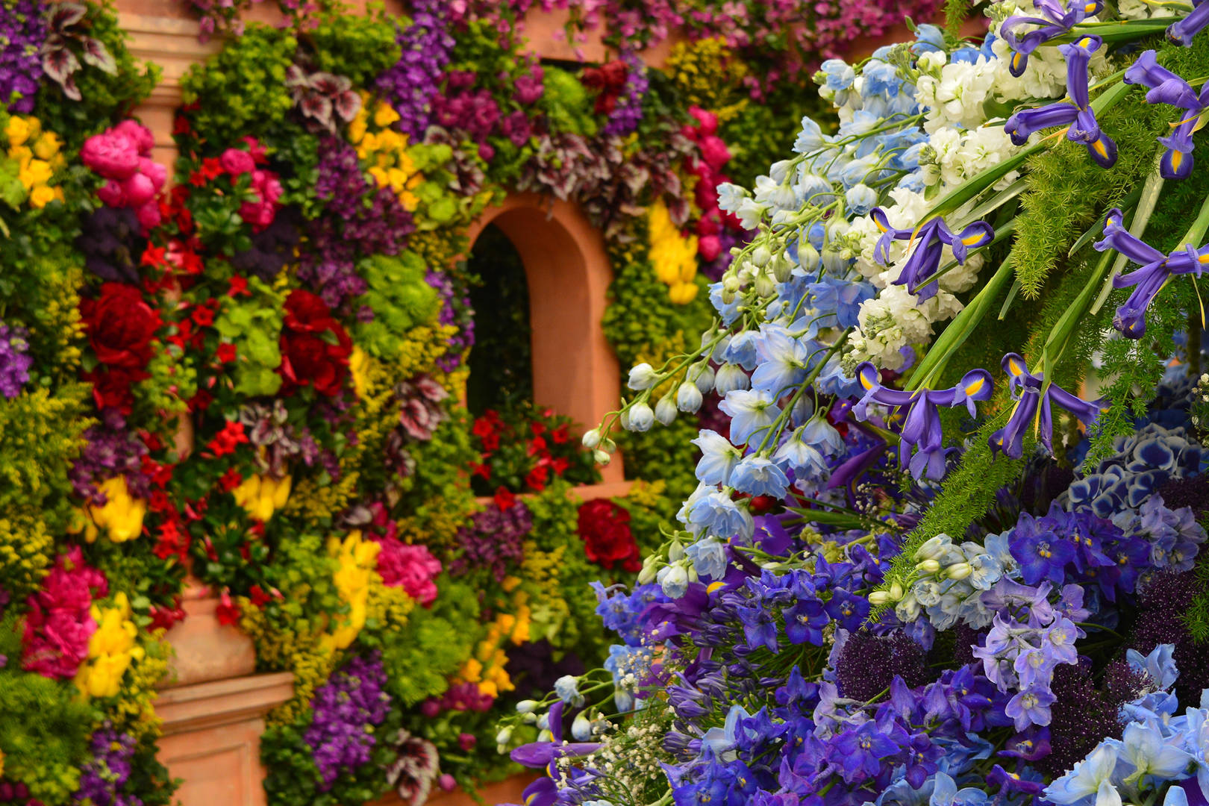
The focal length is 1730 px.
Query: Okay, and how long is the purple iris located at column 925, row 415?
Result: 86 millimetres.
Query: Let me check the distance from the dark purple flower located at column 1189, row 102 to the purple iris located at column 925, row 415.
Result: 268 millimetres.
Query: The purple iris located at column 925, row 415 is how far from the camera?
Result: 1168 millimetres.
